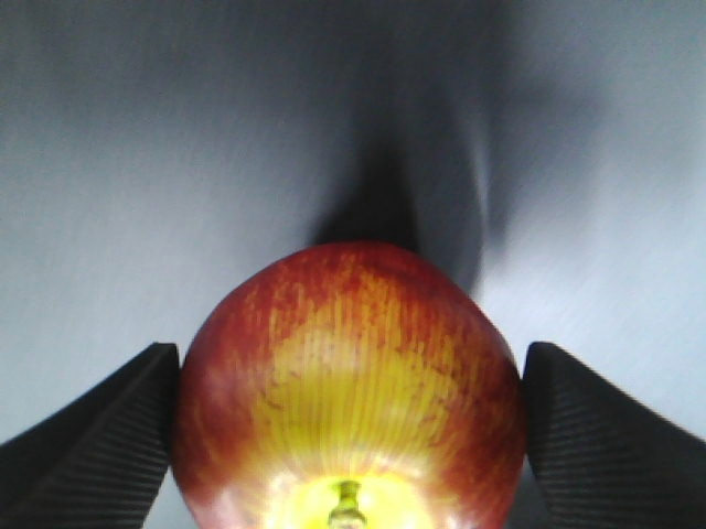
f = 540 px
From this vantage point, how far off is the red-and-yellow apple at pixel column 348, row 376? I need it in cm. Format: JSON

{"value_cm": 9.3}

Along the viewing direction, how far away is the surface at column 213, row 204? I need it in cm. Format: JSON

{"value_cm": 16.4}

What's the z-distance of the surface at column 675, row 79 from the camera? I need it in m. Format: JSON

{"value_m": 0.125}

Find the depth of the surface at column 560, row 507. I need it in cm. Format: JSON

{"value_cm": 10.2}

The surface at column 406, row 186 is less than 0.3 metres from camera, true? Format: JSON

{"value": true}

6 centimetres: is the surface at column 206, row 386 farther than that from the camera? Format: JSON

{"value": true}

